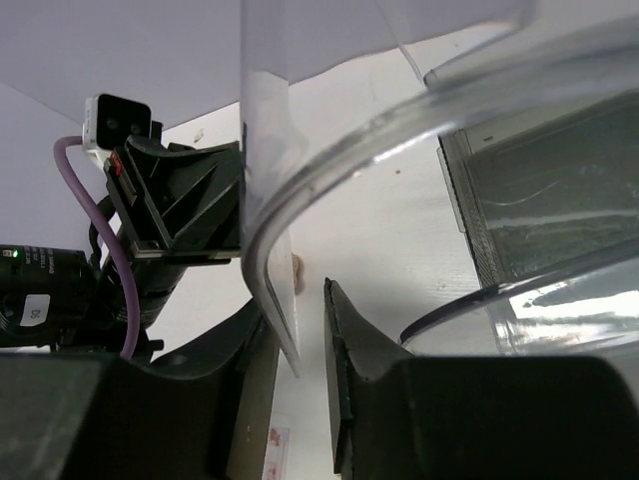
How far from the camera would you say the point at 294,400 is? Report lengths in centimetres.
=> 47
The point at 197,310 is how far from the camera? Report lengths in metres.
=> 0.62
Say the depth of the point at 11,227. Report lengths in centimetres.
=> 78
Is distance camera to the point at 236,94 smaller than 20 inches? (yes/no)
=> No
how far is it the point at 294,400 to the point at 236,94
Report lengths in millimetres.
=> 559
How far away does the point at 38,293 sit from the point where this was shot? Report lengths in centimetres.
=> 26
